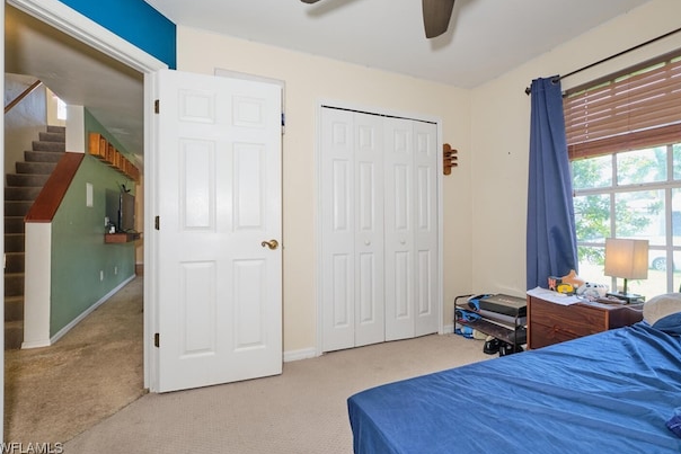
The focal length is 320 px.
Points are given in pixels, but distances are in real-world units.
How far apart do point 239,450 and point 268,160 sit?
175 cm

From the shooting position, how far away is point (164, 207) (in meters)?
2.14

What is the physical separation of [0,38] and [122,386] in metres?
2.07

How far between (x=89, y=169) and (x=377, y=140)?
11.8 ft

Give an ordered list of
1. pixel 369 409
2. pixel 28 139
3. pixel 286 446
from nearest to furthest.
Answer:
pixel 369 409
pixel 286 446
pixel 28 139

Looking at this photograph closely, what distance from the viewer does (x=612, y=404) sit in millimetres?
916

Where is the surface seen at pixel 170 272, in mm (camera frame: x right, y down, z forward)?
(-1117, 295, 2149)

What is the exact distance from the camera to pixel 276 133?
239 centimetres

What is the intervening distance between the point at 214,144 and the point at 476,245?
8.89ft

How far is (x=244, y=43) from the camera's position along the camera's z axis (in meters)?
2.53

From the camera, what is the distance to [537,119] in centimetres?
257

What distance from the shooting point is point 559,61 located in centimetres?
256

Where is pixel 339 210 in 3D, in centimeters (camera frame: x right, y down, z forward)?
(0, -15, 284)

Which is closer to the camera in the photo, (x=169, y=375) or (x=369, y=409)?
(x=369, y=409)

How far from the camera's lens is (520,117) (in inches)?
114

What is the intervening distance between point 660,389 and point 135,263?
319 inches

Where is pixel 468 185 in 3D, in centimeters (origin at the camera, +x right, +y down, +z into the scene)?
(138, -45, 342)

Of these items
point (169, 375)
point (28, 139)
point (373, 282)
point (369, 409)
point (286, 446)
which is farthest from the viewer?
point (28, 139)

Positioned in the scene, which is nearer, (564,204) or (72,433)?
(72,433)

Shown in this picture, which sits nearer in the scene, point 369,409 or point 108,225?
point 369,409

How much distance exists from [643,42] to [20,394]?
4.63 meters

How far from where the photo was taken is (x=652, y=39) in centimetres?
198

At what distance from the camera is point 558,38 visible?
247 cm
